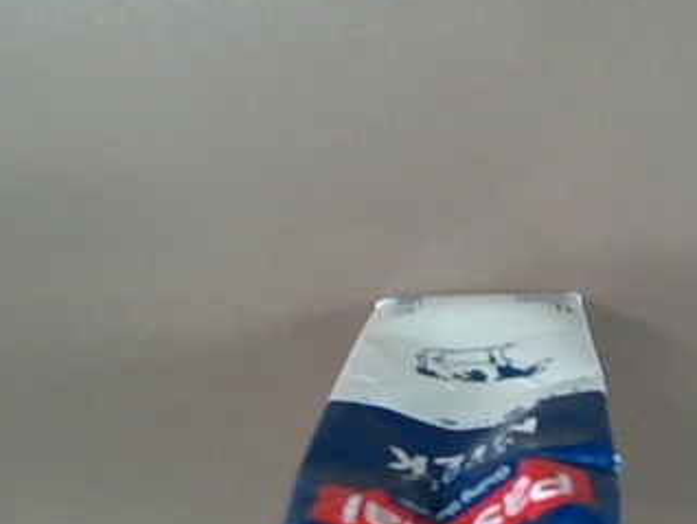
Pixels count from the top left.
depth to the surface at x=494, y=1 (inches):
11
the surface at x=586, y=189 or the surface at x=395, y=507 farther away:
surface at x=586, y=189
the surface at x=3, y=485 z-depth (inches):
14
point-to-point distance the surface at x=586, y=189–the surface at x=88, y=496 (inches):
9
